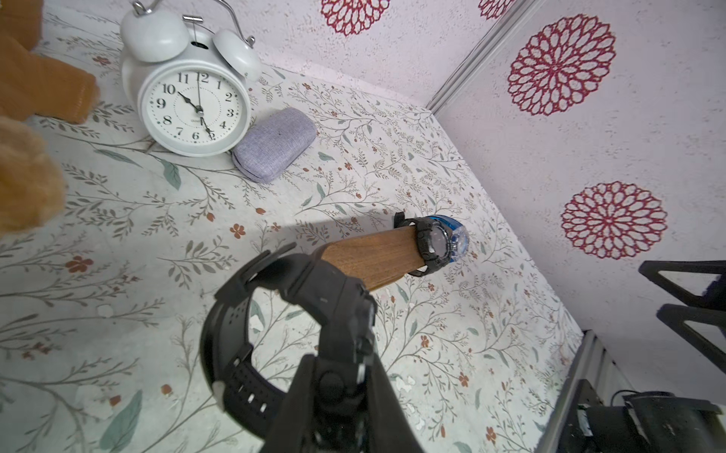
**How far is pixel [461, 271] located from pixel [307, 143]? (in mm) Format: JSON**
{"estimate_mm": 330}

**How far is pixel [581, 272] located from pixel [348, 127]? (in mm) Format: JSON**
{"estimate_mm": 698}

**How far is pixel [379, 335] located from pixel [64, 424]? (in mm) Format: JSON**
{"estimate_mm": 259}

